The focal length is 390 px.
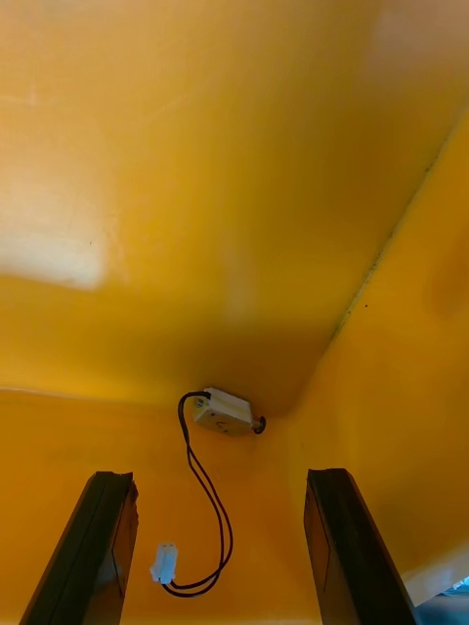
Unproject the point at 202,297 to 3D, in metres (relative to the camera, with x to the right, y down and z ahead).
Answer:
(-0.007, -0.002, 0.117)

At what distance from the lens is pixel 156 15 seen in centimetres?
7.4

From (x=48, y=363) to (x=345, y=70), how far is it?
4.78 inches

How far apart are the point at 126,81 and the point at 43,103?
19 mm

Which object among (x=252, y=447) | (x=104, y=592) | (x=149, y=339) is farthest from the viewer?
(x=252, y=447)

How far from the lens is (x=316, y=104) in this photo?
0.280ft

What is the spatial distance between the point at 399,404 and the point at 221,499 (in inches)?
2.73

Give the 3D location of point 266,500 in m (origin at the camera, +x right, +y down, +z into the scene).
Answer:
(0.014, 0.069, 0.134)

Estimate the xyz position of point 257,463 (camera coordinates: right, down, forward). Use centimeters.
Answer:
(1.2, 6.0, 14.3)

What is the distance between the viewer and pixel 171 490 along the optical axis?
0.419 ft

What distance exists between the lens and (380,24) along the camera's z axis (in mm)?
77

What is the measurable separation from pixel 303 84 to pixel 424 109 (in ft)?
0.096

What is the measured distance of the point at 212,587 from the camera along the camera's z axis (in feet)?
0.362

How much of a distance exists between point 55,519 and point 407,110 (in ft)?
0.475

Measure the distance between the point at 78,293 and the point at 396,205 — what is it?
0.092 meters

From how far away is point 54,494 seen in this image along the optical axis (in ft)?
0.386

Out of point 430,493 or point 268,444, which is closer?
point 430,493

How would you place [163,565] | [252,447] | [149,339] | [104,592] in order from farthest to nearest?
1. [252,447]
2. [149,339]
3. [163,565]
4. [104,592]

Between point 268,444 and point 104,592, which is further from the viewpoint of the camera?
point 268,444

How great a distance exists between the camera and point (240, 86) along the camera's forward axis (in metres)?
0.082

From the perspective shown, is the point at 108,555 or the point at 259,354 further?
the point at 259,354

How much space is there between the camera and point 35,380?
13.4 centimetres

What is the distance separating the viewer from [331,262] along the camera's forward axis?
11.1cm
